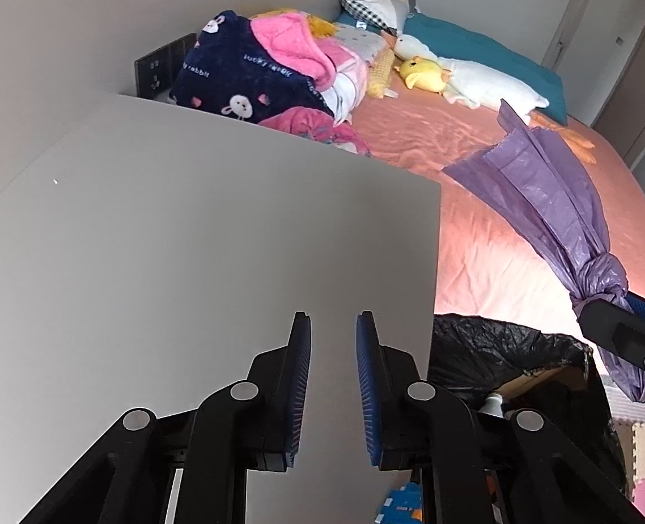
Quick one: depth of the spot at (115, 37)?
0.35 metres
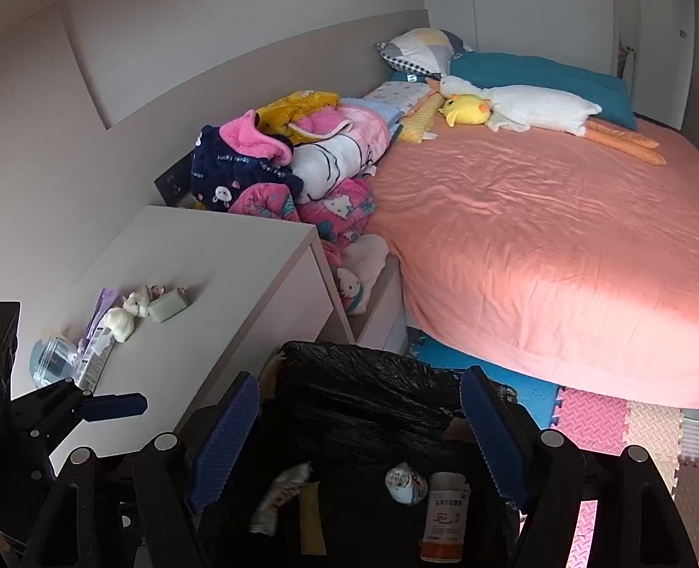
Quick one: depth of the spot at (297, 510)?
0.43 metres
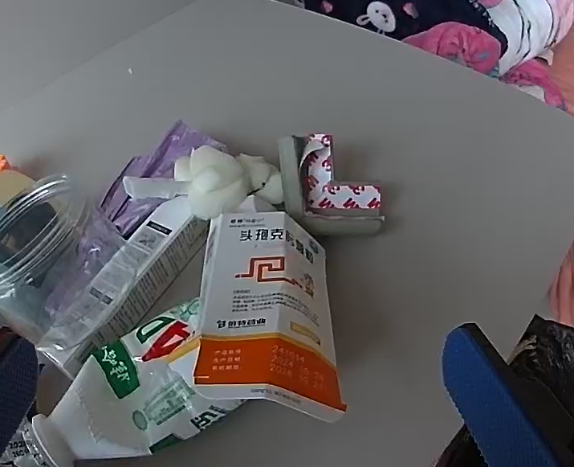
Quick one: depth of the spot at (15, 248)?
0.24 metres
